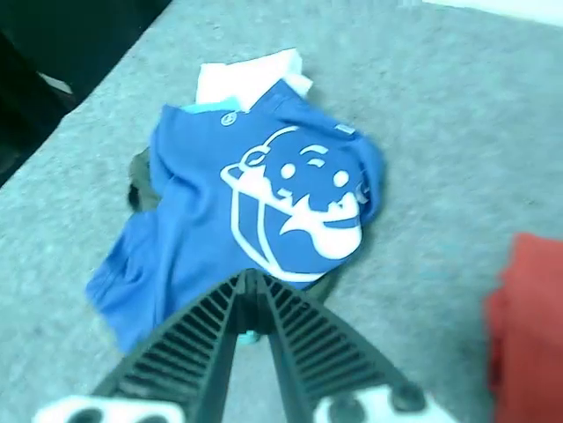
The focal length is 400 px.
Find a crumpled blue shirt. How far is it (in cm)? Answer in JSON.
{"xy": [220, 195], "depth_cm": 30.7}
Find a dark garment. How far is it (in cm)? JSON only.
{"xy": [142, 185], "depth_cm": 35.8}
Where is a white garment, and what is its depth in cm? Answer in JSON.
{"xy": [245, 76], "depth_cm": 40.8}
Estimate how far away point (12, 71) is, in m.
0.85
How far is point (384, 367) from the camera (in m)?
0.09
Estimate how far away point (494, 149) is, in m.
0.37
